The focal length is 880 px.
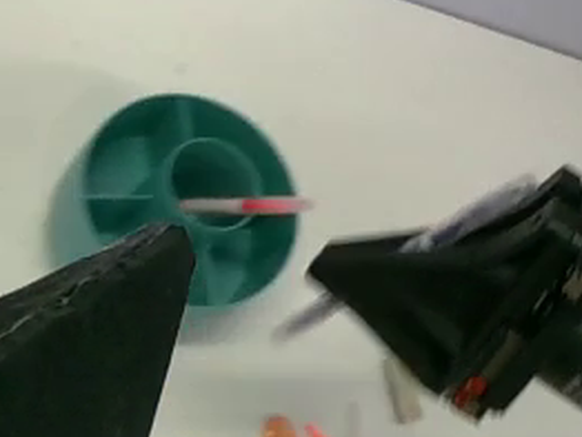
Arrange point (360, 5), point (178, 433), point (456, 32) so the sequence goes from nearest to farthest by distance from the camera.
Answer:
point (178, 433), point (360, 5), point (456, 32)

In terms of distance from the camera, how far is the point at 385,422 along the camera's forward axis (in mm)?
707

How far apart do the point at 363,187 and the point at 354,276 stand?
399mm

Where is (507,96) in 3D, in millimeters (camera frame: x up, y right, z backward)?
(133, 235, -921)

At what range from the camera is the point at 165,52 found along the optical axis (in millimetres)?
725

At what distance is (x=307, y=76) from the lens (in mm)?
790

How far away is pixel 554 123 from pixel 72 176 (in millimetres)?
577

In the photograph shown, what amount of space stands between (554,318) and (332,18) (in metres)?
0.55

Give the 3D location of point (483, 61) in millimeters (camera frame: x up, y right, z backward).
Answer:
(171, 207, -920)

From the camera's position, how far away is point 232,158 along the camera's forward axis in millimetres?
585

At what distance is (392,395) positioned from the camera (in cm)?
71.7

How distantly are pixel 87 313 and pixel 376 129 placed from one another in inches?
27.76

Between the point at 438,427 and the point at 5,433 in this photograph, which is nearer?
the point at 5,433

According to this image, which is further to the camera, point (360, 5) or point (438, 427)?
point (360, 5)

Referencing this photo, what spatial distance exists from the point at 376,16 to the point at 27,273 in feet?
1.40

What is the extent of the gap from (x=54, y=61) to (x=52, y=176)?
9.2cm

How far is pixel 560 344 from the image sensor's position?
33.9cm

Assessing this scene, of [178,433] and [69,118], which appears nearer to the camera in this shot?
[178,433]

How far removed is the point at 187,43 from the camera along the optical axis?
738 millimetres

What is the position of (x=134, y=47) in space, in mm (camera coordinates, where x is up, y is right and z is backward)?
(136, -120, -712)

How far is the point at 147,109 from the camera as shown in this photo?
1.986ft

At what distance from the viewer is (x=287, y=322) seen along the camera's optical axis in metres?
0.69

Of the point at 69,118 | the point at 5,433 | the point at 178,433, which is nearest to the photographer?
the point at 5,433
